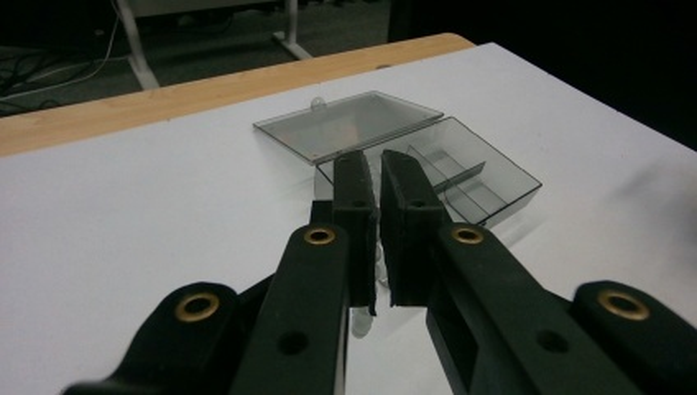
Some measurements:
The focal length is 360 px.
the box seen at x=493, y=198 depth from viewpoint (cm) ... 39
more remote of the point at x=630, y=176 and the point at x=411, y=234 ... point at x=630, y=176
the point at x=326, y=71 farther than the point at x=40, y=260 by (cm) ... 29
